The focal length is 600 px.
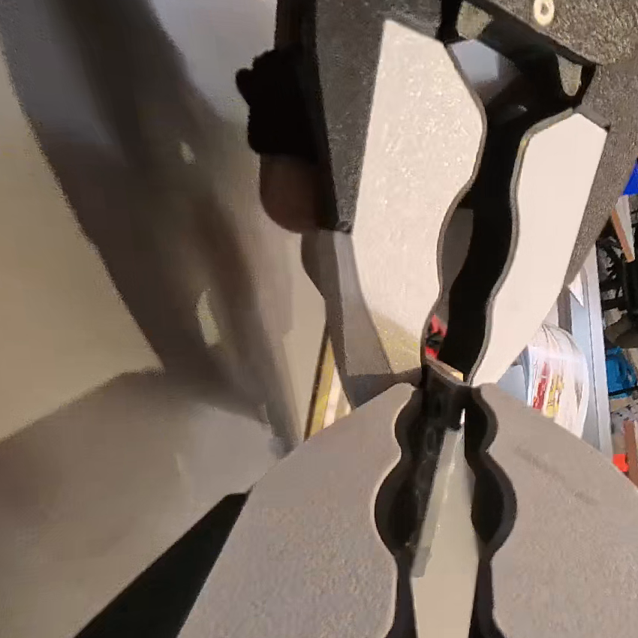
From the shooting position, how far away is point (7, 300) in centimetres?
15.7

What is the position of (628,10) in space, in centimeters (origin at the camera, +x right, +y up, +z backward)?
(7.4, 7.1, -14.5)

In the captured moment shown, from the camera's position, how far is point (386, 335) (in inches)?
5.55

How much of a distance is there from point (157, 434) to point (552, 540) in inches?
4.87

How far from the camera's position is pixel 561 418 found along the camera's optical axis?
347 millimetres

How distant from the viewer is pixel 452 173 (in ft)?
0.459

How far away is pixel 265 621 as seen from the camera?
7.2cm

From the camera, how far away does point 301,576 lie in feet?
0.256

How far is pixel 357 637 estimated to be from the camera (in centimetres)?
6.7

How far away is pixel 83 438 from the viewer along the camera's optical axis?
0.159m

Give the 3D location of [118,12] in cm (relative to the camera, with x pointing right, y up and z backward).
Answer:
(-5.3, 8.4, -21.3)

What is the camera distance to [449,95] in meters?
0.136

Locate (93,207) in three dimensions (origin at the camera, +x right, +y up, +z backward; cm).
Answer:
(-5.5, 2.6, -18.3)
